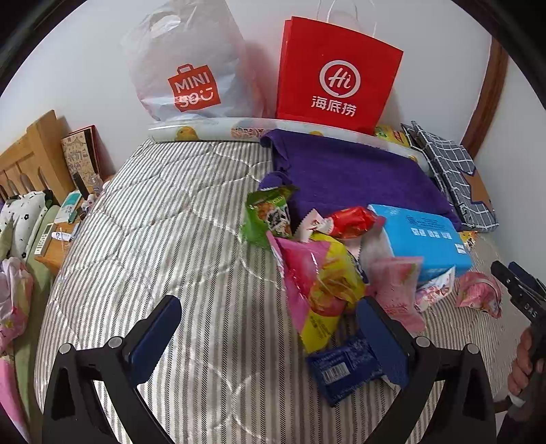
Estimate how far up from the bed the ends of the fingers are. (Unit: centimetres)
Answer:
6.2
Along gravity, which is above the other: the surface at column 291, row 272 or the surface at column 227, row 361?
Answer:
surface at column 291, row 272
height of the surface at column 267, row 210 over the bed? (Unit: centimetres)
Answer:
6.6
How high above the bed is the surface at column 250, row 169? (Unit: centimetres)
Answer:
0.0
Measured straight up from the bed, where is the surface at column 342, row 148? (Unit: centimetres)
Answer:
2.5
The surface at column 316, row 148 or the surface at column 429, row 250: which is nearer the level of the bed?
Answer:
surface at column 316, row 148
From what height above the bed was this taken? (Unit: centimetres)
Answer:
18.4
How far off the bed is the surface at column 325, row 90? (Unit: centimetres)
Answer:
12.0
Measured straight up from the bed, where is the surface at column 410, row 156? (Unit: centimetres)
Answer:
4.2
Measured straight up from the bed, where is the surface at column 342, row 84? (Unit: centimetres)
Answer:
14.4
